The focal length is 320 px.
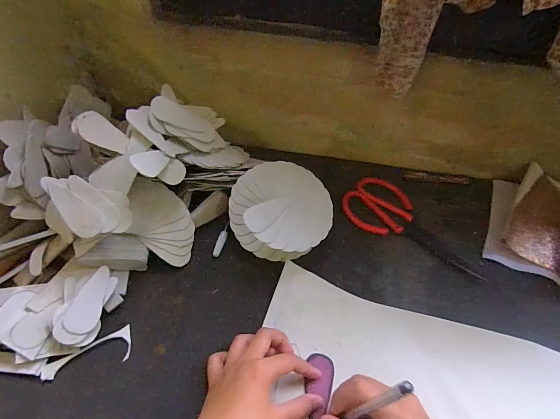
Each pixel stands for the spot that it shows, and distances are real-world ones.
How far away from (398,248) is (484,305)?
4.65 inches

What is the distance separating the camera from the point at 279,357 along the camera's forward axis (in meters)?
0.314

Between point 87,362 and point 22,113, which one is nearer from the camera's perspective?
point 87,362

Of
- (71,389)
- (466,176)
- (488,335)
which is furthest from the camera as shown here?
(466,176)

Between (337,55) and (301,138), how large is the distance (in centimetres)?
13.4

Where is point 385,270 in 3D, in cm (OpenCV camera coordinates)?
(13.8, 8.0, 42.0)

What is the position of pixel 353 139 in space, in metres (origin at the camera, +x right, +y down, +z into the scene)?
(0.114, -0.109, 0.501)

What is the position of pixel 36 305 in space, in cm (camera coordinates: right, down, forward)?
(-25.4, 10.1, 33.5)

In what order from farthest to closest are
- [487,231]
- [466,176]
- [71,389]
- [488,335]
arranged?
[466,176]
[487,231]
[488,335]
[71,389]

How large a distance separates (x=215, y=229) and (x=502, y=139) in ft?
1.391

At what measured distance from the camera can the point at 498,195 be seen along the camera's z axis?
48.8cm

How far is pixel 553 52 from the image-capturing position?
0.366 meters

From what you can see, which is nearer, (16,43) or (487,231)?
(16,43)

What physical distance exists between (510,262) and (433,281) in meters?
0.110

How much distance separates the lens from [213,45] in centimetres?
44.8

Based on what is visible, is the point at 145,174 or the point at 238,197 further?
the point at 238,197

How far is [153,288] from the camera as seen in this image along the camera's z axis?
1.266 ft

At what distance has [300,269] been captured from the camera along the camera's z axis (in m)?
0.400

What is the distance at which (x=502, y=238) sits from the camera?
44.5cm

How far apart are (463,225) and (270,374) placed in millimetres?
346

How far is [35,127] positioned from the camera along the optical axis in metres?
0.366

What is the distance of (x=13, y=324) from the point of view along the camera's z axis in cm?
32.2

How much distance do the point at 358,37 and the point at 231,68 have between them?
180 mm
